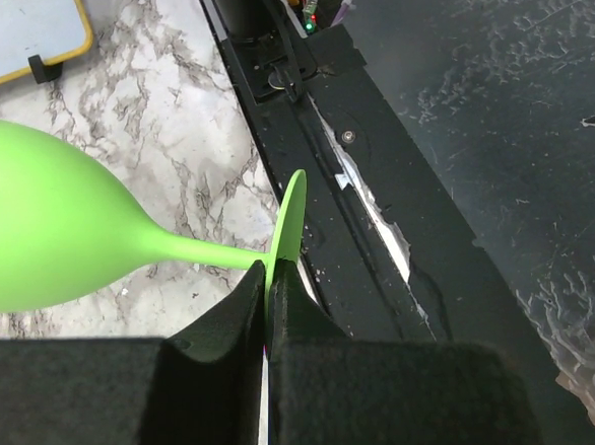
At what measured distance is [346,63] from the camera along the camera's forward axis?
389mm

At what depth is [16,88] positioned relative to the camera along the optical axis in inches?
19.03

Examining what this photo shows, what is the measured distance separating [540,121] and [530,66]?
5.9cm

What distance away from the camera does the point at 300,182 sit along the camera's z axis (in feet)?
0.54

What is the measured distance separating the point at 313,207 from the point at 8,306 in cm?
23.1

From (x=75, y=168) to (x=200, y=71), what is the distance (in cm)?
31.2

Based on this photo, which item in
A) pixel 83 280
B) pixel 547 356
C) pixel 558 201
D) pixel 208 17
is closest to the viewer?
pixel 83 280

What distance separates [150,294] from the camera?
0.33 metres

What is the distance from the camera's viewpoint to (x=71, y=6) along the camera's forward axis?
1.455ft

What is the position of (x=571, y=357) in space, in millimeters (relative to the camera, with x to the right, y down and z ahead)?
(174, 86, 253)

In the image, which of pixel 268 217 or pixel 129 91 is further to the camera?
pixel 129 91

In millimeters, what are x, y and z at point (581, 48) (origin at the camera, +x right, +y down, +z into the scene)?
(247, -152, 346)

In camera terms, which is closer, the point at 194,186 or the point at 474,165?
the point at 474,165

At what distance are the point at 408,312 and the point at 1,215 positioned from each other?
246 millimetres

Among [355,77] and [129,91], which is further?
[129,91]

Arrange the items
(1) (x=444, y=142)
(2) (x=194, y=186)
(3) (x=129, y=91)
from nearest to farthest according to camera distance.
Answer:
(1) (x=444, y=142) → (2) (x=194, y=186) → (3) (x=129, y=91)

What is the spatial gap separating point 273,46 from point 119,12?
9.59 inches

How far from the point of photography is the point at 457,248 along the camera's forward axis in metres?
0.30

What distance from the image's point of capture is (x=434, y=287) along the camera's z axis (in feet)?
0.94

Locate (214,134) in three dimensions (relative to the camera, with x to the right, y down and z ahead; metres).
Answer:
(-0.081, -0.087, 0.389)

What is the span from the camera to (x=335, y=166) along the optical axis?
13.66 inches

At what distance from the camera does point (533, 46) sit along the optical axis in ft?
1.17

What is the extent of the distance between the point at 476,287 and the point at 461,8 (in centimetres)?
28.1
